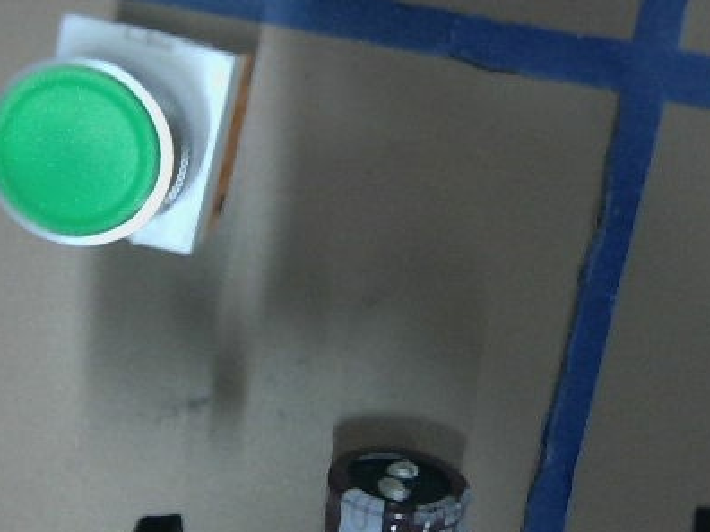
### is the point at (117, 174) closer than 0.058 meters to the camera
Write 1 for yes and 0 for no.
0

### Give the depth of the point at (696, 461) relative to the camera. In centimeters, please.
~19.0 centimeters.

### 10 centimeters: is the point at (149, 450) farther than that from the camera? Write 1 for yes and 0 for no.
1

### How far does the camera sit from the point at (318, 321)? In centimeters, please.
~18.4 centimeters.

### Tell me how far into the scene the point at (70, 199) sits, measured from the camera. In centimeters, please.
~12.0 centimeters.

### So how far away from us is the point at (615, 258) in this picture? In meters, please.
~0.179 meters.

